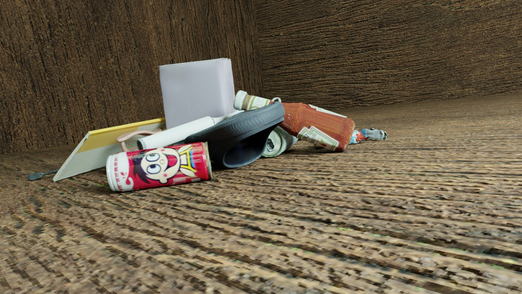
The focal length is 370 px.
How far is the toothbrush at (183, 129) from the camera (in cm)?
67.2
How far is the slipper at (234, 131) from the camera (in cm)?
57.8
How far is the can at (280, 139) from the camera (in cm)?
72.4
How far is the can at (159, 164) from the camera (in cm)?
50.9
